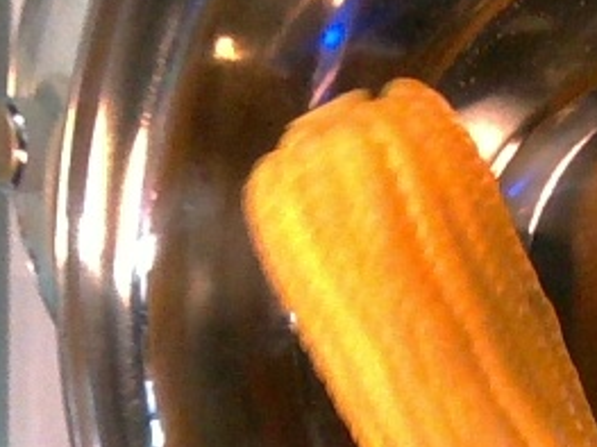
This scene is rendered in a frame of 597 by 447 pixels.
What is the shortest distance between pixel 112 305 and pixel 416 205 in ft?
0.311

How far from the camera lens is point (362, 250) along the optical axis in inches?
6.84

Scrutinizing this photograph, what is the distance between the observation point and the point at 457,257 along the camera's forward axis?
0.561 feet

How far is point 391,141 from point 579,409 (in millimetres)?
63

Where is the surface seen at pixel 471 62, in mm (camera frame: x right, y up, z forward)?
(43, 39, 227)

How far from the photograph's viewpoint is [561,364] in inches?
6.72

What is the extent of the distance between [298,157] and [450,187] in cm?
3.0

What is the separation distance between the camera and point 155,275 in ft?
0.764

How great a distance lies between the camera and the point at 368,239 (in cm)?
17.3

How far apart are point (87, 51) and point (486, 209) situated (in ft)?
0.332

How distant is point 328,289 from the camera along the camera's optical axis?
17.7cm

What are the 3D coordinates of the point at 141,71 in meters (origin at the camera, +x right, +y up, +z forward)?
(-0.034, 0.033, 0.217)

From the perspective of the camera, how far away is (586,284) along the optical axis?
0.214m

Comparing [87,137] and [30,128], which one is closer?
[87,137]

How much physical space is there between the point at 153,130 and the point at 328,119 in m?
0.056

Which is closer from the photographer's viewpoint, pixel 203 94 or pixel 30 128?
pixel 203 94

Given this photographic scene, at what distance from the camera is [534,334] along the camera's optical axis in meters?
0.171

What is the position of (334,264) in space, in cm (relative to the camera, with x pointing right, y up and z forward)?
(0.7, -0.8, 17.6)

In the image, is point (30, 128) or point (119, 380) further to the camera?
point (30, 128)

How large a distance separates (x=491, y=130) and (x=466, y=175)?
0.190ft

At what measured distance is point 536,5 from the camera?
0.213 m
